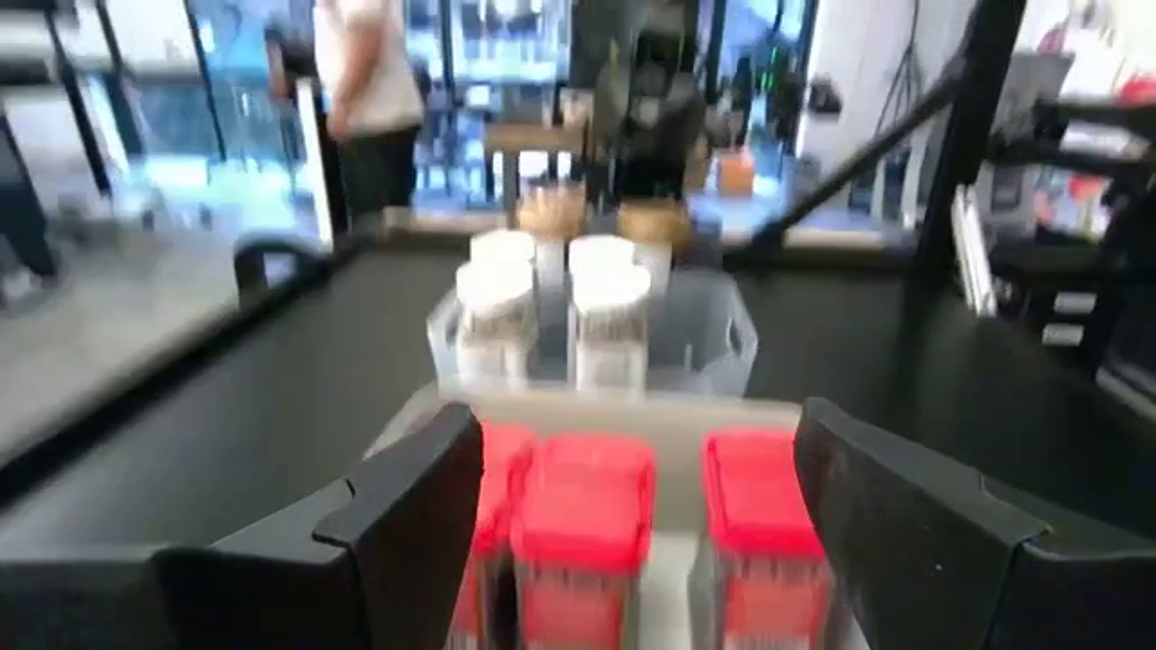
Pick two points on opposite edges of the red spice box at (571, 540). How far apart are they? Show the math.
Physical span ≈ 4.6 cm
Endpoints: (511, 537), (646, 545)
Span in pixels = sqrt((646 - 511)^2 + (545 - 537)^2) = 135 px
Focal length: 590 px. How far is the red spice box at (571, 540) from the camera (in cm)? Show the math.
Distance from the camera = focal length * physical span / span in pixels = 590 * 4.6 / 135 = 20.1 cm
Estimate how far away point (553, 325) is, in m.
0.46
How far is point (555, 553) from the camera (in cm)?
19.4
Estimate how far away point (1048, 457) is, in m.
0.34
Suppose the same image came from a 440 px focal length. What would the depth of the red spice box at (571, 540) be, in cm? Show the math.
Distance from the camera = focal length * physical span / span in pixels = 440 * 4.6 / 135 = 15.0 cm
